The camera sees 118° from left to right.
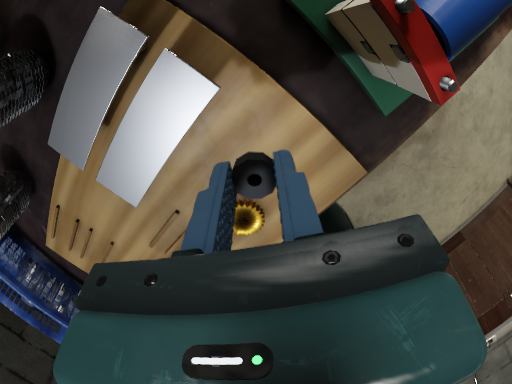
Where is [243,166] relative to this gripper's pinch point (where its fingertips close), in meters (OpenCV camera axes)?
(-0.006, -0.001, -0.014)

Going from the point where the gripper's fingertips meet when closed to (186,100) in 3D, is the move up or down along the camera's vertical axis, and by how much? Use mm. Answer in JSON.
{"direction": "up", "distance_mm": 56}

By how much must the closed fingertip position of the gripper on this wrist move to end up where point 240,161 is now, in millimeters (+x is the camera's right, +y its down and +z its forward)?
(-8, -4, -12)

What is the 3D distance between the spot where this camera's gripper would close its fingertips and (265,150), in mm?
120

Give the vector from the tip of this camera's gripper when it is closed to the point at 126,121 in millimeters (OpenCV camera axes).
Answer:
(-108, -46, 31)

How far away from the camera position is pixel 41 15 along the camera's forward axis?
163mm

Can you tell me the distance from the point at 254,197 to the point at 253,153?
0.027 meters

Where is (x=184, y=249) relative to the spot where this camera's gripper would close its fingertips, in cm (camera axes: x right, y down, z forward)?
(-2.6, 3.6, -6.1)

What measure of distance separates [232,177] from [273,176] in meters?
0.024

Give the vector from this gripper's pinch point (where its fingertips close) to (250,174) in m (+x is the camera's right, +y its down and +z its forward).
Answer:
(-0.002, 0.004, -0.011)

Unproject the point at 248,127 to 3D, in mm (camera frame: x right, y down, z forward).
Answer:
(-8, -67, 253)

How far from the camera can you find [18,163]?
0.279 meters

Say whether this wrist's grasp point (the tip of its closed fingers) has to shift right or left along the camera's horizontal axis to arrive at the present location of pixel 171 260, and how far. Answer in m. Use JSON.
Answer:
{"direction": "left", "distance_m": 0.024}

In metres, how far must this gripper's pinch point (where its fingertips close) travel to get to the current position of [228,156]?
0.126

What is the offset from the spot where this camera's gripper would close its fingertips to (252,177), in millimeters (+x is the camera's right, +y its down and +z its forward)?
(-1, 5, 2)

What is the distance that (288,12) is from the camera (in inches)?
7.56

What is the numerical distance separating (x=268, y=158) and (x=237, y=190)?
0.026m

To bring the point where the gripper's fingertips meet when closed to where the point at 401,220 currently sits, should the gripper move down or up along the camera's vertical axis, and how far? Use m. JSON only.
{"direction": "down", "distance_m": 0.022}

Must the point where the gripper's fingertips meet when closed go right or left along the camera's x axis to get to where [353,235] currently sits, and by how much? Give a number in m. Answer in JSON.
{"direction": "right", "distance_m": 0.027}

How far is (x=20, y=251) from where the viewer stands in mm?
414
